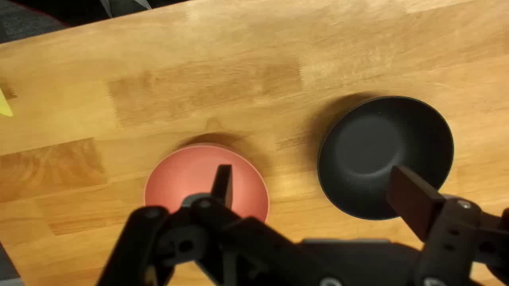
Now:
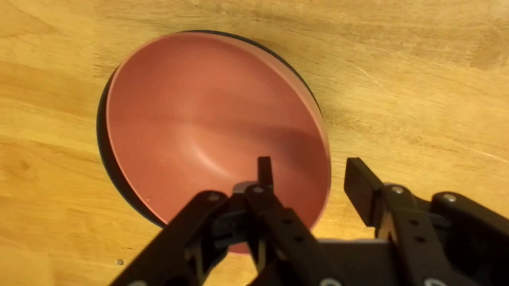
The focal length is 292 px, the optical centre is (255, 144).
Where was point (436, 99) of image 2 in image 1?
[491, 81]
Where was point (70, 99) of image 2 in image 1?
[265, 168]
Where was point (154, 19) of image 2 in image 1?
[306, 105]
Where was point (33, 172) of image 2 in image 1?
hidden
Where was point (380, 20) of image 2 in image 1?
[438, 52]
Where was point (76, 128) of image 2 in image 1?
[271, 184]
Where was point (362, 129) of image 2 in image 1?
[450, 117]
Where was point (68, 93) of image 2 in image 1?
[263, 166]
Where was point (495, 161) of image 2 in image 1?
out of view
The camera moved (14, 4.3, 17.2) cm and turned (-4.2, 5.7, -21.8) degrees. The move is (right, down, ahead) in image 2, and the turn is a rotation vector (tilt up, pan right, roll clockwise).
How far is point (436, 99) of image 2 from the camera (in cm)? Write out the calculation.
Match in image 1: (491, 81)
Lens distortion: small
With the camera's turn undone = (491, 81) rotated by (4.2, -5.7, 21.8) degrees = (458, 146)
Parallax in y = 146 - 99 = 47 px
Pixels from centre = 146 - 144 = 2 px
Depth = (focal length * move down - pixels from centre * move ahead) / parallax = (292 * 4.3 - 2 * 17.2) / 47 = (1255.6 - 34.4) / 47 = 1221.2 / 47 = 26.0 cm
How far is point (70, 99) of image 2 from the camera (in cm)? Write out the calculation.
Match in image 1: (265, 168)
Lens distortion: small
With the camera's turn undone = (265, 168) rotated by (4.2, -5.7, 21.8) degrees = (231, 144)
Parallax in x = 231 - 70 = 161 px
Pixels from centre = 231 - 255 = -24 px
Depth = (focal length * move right - pixels from centre * move ahead) / parallax = (292 * 14 - (-24) * 17.2) / 161 = (4088 - (-412.8)) / 161 = 4500.8 / 161 = 28.0 cm
